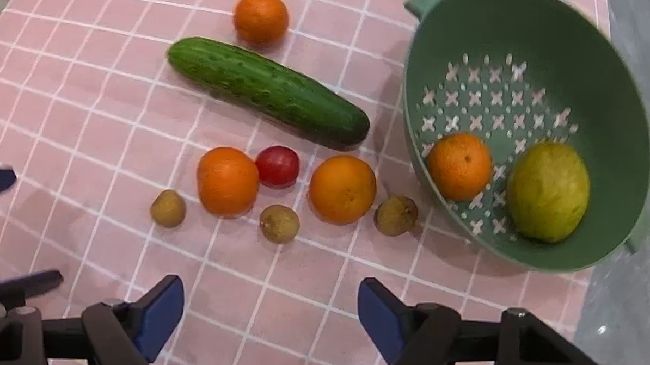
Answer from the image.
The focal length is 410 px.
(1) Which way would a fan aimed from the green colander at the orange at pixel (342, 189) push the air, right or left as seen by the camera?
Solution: left
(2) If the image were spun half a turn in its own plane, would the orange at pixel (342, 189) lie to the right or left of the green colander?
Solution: right
